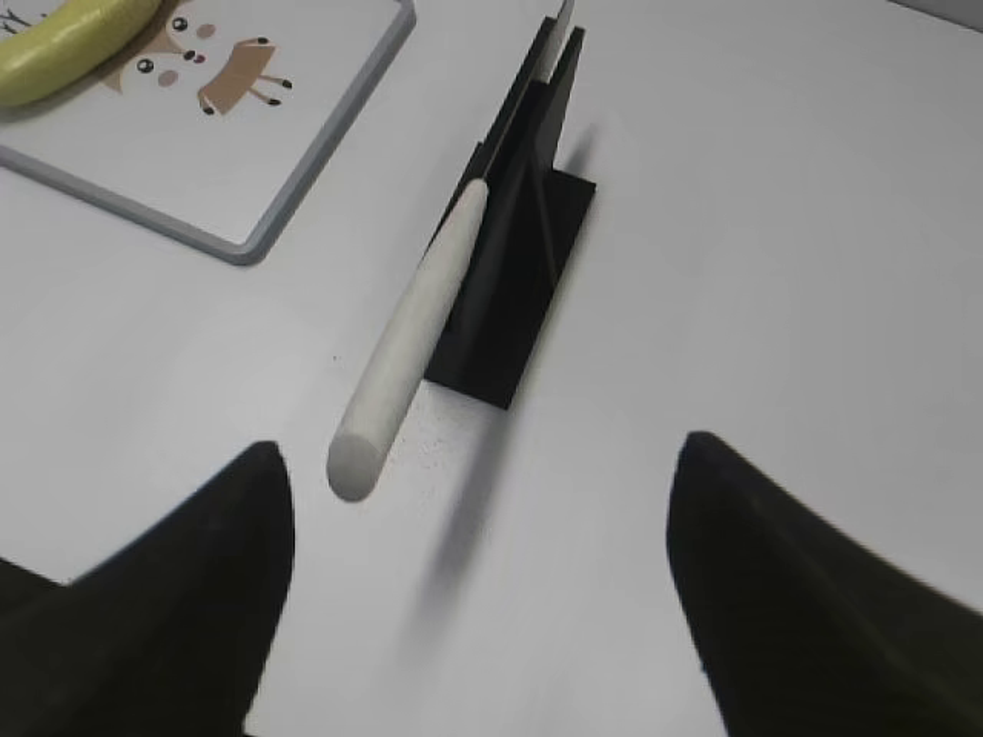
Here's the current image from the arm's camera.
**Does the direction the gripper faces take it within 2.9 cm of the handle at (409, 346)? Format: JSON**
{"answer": false}

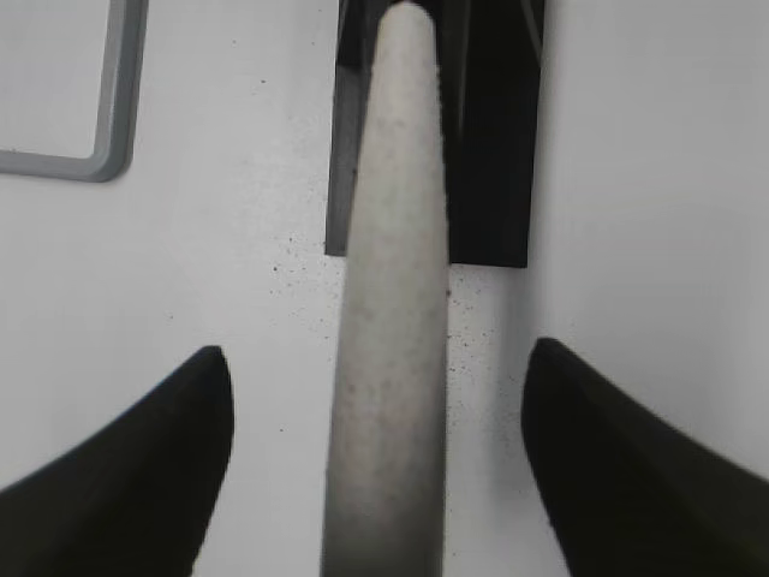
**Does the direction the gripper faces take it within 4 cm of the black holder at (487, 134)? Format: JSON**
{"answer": false}

